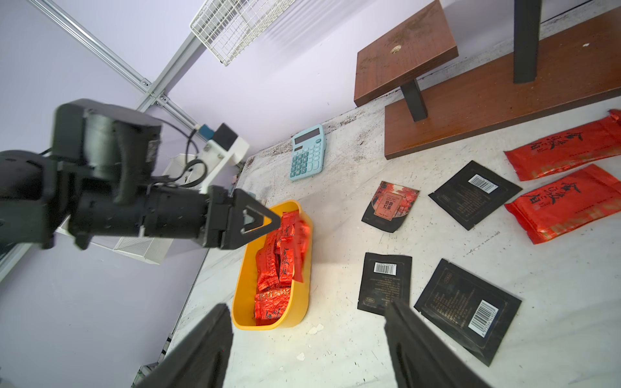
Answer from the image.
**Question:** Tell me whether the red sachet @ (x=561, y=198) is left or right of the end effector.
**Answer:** Looks like right.

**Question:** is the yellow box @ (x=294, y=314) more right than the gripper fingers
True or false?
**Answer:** False

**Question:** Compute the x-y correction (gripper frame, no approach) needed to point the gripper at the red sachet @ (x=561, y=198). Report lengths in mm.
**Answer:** Shift 306 millimetres right and 39 millimetres down.

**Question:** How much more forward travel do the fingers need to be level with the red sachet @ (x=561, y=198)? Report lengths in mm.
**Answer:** 169 millimetres from the fingertips.

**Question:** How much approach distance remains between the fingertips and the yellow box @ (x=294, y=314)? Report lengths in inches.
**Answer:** The yellow box @ (x=294, y=314) is 7.0 inches ahead.

